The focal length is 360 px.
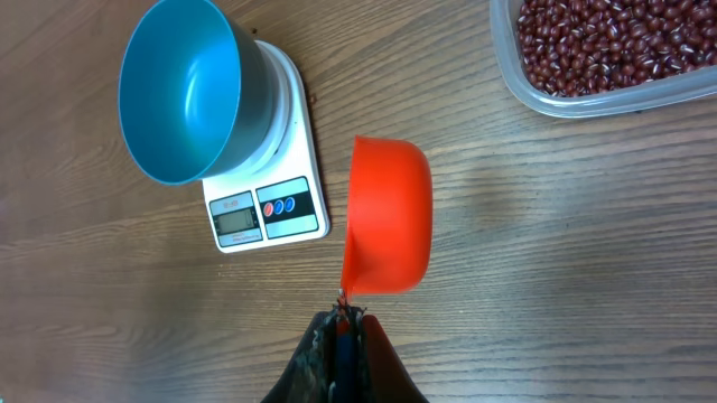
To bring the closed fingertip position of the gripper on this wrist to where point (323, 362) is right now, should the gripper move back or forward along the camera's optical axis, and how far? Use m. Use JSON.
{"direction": "back", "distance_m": 0.027}

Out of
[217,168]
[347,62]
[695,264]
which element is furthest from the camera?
[347,62]

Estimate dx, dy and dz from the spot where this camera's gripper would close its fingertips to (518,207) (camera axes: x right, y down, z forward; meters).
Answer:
(0.128, -0.029, 0.190)

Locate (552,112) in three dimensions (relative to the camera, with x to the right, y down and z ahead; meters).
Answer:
(0.117, -0.052, 0.214)

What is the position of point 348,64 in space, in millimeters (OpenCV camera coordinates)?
(-6, -132, 353)

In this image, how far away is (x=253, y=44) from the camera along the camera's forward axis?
32.0 centimetres

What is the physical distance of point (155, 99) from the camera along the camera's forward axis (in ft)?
1.244

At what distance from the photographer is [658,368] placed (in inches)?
9.68

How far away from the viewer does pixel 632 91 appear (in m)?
0.190

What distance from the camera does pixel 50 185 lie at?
0.637 m

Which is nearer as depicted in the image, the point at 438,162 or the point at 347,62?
the point at 438,162

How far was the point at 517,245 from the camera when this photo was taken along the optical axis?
286 mm

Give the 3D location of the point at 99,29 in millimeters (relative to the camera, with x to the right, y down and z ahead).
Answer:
(-397, -264, 558)

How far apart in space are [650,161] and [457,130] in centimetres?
13.4

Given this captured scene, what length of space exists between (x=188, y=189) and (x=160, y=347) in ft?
0.747

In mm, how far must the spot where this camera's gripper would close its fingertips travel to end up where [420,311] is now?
246

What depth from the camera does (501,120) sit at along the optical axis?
29.0 cm

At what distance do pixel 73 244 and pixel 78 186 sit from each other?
0.100 meters

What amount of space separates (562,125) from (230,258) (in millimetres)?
368

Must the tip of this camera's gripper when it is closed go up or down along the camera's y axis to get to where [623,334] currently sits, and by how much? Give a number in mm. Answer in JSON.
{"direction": "down", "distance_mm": 60}

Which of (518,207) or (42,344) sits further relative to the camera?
(42,344)

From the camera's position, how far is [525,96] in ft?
0.711

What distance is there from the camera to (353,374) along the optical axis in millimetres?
71

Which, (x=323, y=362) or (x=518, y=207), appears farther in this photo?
(x=518, y=207)

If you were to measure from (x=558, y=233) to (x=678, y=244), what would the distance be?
0.070 meters

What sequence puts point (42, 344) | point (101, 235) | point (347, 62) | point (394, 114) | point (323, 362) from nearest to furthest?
point (323, 362)
point (394, 114)
point (347, 62)
point (101, 235)
point (42, 344)

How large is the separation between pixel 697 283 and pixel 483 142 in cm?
16.8
